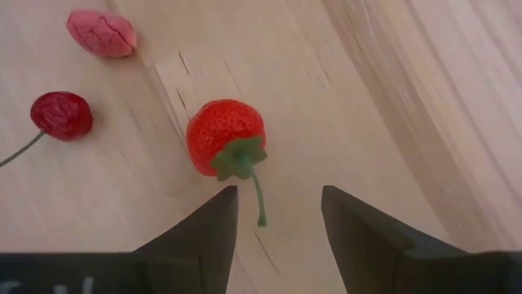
1. Shift the hand to face the strawberry located at column 225, row 129: how much over and up or down in inches? Round it. Tell me briefly.
Correction is 1 in to the left and 1 in up.
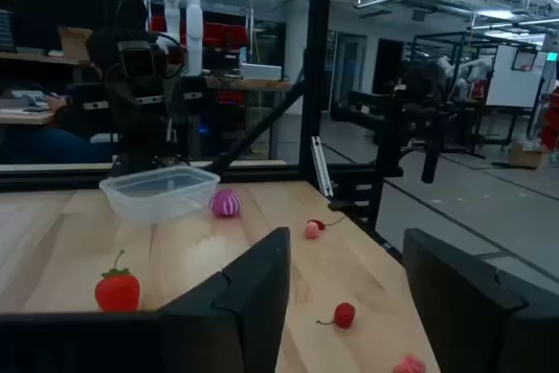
2. Shift the hand to face the strawberry located at column 118, row 288: how much over and up or down in inches? Round it. Tell me briefly.
Correction is 8 in to the left and 6 in down.
